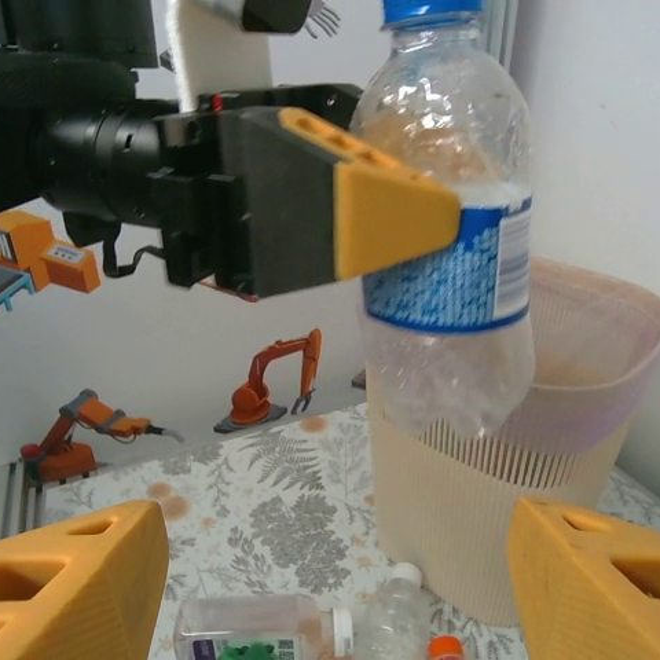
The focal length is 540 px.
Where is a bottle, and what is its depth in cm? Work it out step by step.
Location: (288, 626)
Edges: (175, 627), (352, 627)
Span in pixels = 352 − 175 = 177 px
True span ≈ 15.7 cm
Distance from the camera = focal length × true span ÷ span in pixels = 540 × 15.7 ÷ 177 = 47.9 cm
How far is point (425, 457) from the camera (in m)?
0.488
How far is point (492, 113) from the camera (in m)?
0.164
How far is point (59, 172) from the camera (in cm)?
23.4
